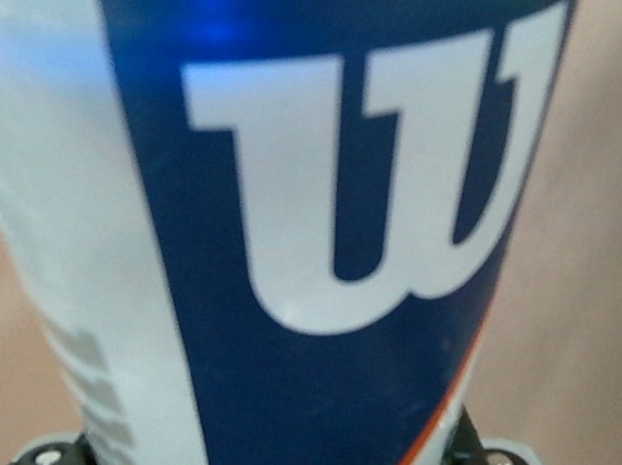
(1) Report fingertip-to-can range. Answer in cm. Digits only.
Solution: 14.3
